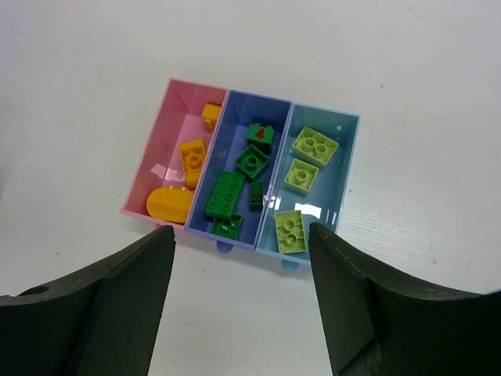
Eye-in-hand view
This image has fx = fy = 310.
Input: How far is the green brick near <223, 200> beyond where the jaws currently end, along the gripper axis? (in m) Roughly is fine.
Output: About 0.14 m
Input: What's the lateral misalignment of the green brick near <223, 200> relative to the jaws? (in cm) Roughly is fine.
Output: 3 cm left
